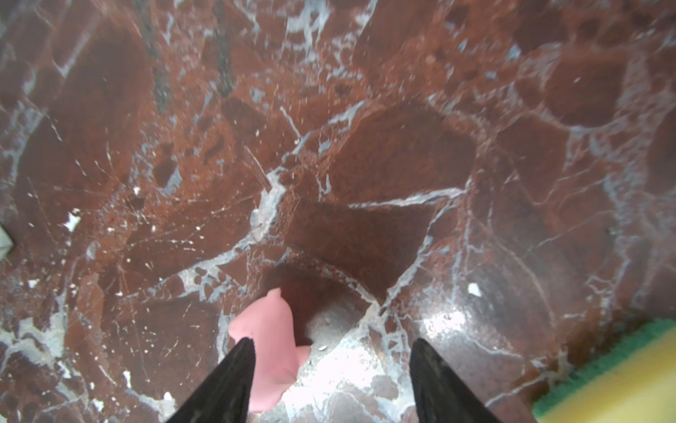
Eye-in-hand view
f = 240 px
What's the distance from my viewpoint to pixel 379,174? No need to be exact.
12 cm
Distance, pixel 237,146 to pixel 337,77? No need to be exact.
7 cm
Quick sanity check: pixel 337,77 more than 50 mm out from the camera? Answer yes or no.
yes
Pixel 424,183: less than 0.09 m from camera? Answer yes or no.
no
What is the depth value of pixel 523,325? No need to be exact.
12 cm
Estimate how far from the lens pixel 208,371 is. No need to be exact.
14 cm
